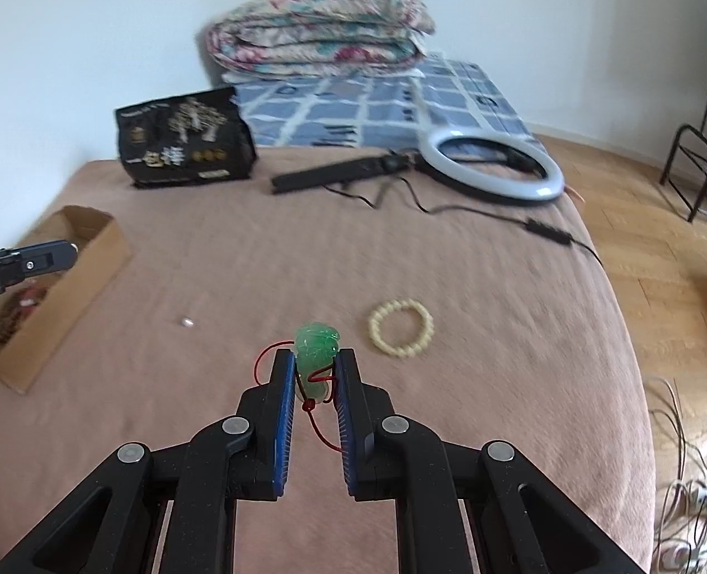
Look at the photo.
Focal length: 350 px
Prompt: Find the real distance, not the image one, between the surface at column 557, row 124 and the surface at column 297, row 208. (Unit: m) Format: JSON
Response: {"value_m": 1.598}

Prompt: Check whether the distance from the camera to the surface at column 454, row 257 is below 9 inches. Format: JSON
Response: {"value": false}

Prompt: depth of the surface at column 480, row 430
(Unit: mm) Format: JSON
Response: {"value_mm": 247}

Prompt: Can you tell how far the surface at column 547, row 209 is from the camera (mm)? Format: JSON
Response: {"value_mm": 442}

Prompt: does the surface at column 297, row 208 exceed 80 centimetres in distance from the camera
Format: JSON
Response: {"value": false}

